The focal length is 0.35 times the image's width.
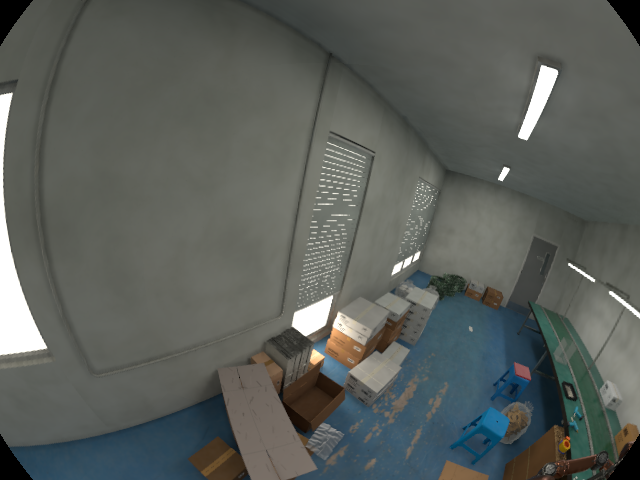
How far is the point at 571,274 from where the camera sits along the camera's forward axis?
296.0 cm

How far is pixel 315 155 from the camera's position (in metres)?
1.566

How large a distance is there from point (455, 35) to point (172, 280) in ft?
6.659

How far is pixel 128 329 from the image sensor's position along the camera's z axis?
874mm

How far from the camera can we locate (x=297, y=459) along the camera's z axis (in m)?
0.908

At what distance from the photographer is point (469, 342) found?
9.570ft

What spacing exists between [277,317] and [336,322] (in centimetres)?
76.0

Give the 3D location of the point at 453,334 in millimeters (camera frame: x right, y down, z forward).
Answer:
(2260, 1600, 3124)

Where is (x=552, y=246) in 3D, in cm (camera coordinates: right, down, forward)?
(571.0, 16.0, 341.9)

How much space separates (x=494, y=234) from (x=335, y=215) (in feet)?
16.072

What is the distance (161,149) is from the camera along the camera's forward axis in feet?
2.619

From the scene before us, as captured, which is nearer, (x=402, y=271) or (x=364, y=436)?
(x=364, y=436)

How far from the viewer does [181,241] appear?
1.035 meters

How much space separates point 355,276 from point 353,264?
0.790 ft

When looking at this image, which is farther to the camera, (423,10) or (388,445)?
(388,445)

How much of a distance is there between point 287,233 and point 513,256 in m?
5.706

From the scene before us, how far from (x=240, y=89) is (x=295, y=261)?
4.288 ft

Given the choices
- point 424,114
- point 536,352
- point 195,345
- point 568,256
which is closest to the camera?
point 195,345

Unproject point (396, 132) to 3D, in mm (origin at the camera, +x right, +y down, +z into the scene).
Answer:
(918, -1291, 2391)

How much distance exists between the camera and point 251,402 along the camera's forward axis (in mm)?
1268

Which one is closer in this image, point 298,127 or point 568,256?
point 298,127

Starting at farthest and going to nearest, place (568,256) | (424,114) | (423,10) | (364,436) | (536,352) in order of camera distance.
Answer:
(568,256)
(536,352)
(424,114)
(364,436)
(423,10)

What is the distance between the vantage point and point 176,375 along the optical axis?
46.99 inches
